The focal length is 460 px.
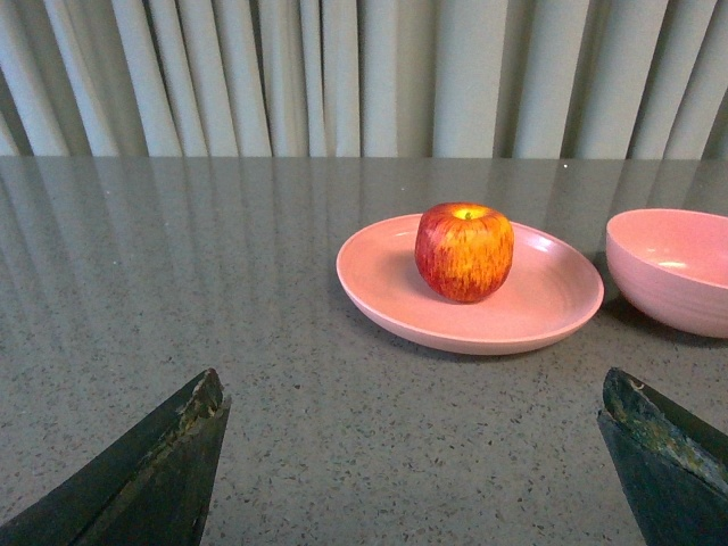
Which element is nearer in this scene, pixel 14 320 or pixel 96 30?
pixel 14 320

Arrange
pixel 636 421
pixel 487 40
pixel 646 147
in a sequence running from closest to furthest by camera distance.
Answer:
pixel 636 421 < pixel 487 40 < pixel 646 147

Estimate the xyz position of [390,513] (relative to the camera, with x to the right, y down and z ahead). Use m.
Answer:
(0.012, 0.102, 0.197)

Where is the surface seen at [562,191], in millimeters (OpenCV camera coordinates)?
(257, -114, 586)

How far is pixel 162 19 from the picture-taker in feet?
2.000

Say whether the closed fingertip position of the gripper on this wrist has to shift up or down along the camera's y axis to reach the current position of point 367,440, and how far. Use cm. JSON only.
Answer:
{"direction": "down", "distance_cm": 6.1}

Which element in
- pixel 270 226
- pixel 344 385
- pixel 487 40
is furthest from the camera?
pixel 487 40

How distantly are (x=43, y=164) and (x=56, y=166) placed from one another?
3.0cm

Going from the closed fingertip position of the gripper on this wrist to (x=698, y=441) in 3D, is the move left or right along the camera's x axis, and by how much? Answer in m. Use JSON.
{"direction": "right", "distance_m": 0.047}

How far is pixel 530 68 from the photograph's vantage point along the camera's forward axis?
66.0 centimetres

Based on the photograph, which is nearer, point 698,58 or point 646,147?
point 698,58

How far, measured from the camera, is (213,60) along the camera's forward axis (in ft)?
2.105

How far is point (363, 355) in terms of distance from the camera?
29.1 centimetres

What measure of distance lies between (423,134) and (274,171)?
0.819ft

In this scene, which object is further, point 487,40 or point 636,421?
point 487,40

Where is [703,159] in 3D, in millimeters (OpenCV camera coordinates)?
(548, -193, 726)

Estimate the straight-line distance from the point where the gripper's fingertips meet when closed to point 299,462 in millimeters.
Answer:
142

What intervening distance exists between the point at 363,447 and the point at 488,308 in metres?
0.151

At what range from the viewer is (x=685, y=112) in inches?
26.70

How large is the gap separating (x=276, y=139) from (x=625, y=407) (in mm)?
692

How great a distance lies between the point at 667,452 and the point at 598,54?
0.730 meters

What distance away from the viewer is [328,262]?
40.4cm

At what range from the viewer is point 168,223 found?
482 millimetres

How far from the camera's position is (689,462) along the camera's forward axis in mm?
75

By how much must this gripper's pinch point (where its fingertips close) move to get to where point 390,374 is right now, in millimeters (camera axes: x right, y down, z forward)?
(7, 36, 173)

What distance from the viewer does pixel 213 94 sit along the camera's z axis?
0.665 metres

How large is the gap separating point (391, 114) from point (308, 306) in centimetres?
44.4
